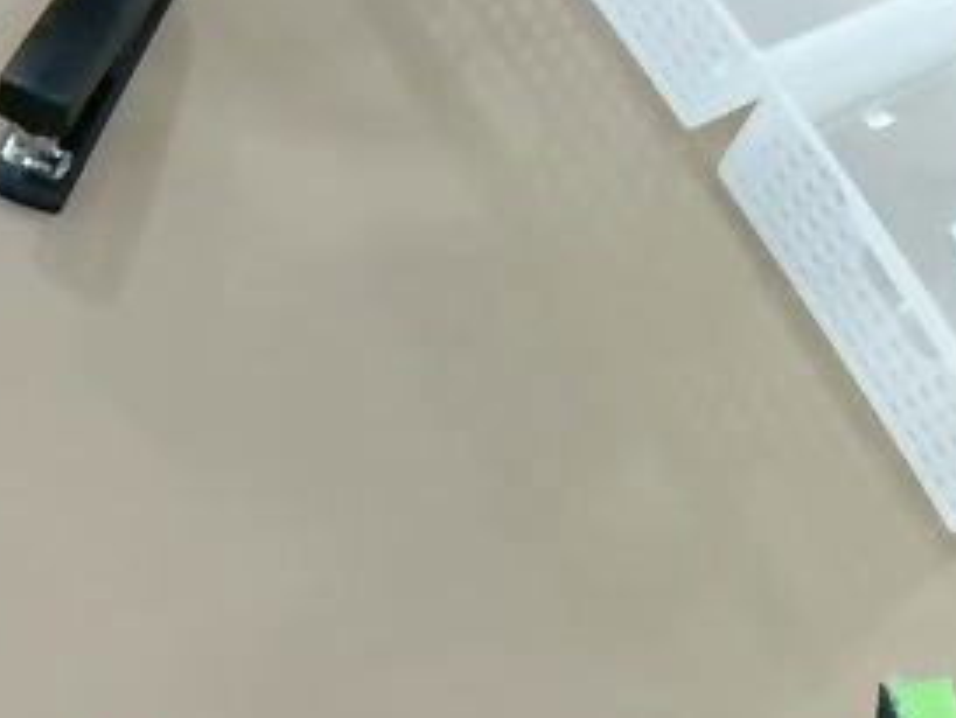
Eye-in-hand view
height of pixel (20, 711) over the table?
0.0 centimeters.
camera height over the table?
43.4 centimeters.
